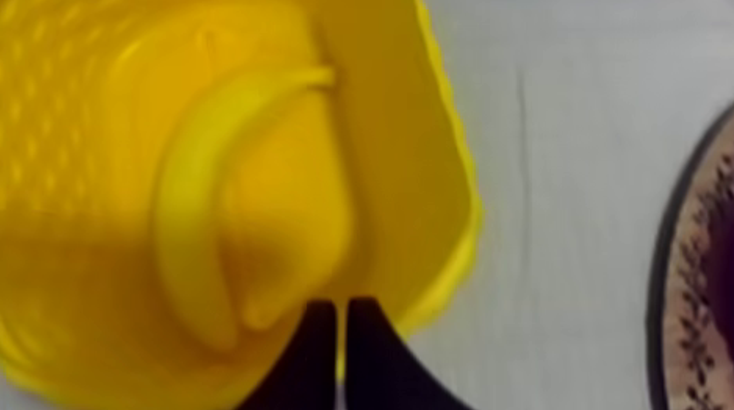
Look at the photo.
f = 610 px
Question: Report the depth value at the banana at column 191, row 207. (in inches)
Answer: 12.0 in

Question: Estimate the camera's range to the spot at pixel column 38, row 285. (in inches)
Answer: 9.1 in

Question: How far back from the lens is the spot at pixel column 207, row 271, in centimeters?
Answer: 29.8 cm

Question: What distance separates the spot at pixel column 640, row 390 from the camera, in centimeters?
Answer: 29.3 cm

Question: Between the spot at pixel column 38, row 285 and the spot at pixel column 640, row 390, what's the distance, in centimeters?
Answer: 30.4 cm

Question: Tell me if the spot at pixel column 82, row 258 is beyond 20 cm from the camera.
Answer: yes

